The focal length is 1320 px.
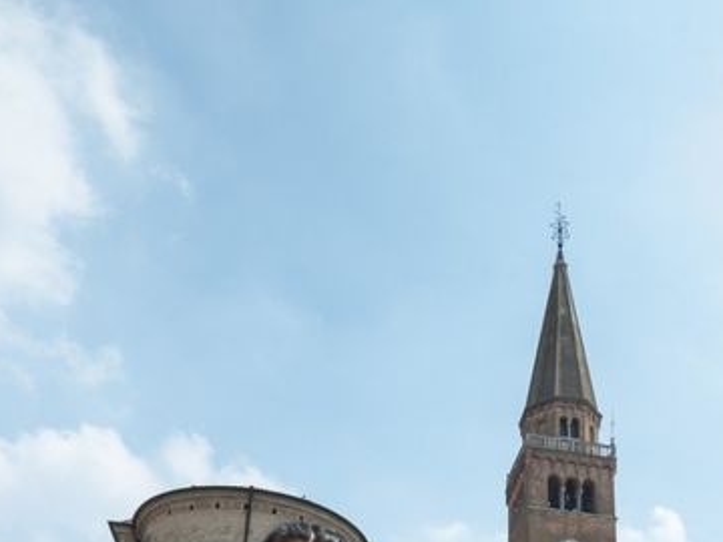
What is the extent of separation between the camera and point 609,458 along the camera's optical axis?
68.6m

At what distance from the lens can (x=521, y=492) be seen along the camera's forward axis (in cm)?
6771

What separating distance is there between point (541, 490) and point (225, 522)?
3119 cm

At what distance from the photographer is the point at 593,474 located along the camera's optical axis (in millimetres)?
67637

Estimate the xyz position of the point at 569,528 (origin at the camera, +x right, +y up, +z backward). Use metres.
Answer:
(10.40, -12.93, -65.53)

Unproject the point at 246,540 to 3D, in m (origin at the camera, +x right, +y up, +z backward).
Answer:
(-3.31, -7.79, -38.18)

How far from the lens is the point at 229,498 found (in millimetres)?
38644

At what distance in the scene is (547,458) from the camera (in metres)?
67.3

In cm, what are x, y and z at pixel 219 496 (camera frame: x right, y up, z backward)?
(-411, -659, -3866)

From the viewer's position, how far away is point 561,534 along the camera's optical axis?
214 feet

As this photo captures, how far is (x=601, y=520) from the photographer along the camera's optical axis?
66.4 metres

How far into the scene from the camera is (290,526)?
331 centimetres

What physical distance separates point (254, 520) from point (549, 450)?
31835 mm

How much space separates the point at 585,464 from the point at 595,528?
347 centimetres

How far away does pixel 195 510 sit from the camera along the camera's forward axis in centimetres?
3888
